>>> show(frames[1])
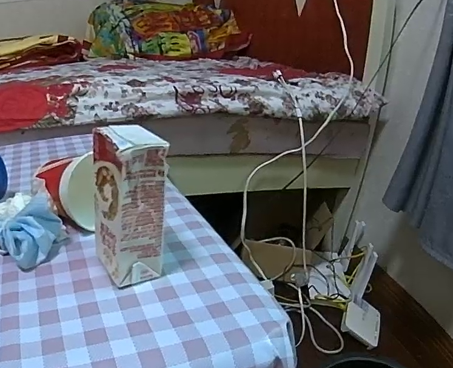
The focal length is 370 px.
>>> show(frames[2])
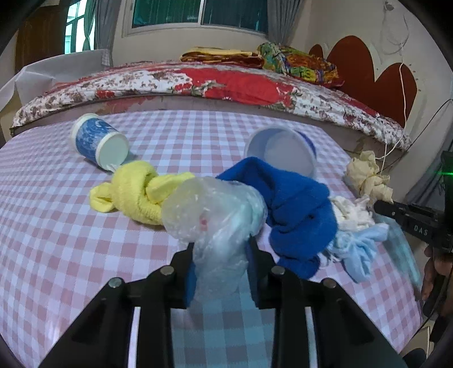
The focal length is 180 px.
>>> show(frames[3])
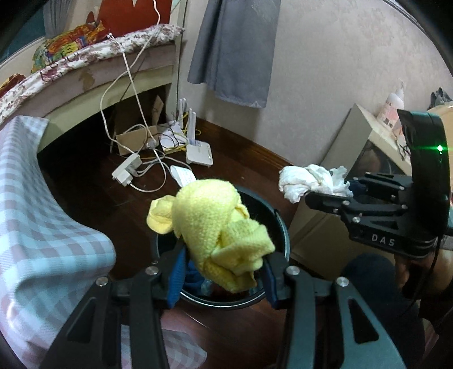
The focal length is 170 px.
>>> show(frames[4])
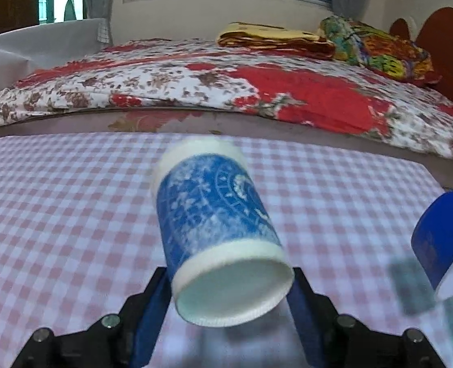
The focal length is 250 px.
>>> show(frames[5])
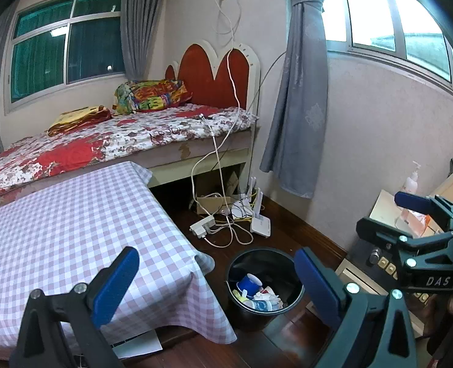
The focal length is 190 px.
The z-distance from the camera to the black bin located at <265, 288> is 59.8 centimetres.
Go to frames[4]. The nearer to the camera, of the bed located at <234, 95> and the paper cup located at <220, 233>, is the paper cup.
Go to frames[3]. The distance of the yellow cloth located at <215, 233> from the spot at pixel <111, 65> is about 66.2 centimetres.
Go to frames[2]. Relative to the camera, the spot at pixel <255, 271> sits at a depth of 8.1 centimetres.
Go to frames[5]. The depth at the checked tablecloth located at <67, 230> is 30.3 centimetres.
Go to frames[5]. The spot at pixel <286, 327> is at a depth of 52.6 centimetres.
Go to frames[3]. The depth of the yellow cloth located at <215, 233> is 9.8 centimetres.
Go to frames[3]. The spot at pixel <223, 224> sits 10.1 centimetres from the camera.
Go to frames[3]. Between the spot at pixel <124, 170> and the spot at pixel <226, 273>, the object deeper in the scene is the spot at pixel <124, 170>.
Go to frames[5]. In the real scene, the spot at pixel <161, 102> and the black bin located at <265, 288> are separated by 145.4 centimetres, point to point.
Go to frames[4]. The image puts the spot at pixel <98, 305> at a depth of 17.4 centimetres.
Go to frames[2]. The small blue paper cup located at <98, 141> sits 17.2 centimetres from the camera.
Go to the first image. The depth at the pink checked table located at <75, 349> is 20.1 centimetres.
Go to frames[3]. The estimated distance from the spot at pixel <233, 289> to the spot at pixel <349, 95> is 65.7 centimetres.
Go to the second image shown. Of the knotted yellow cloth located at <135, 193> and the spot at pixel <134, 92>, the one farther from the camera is the spot at pixel <134, 92>.
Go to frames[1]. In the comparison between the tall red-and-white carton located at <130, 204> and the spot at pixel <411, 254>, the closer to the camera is the tall red-and-white carton located at <130, 204>.
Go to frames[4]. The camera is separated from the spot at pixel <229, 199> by 10.0 centimetres.
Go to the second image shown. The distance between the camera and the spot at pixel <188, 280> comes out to 7.4 centimetres.
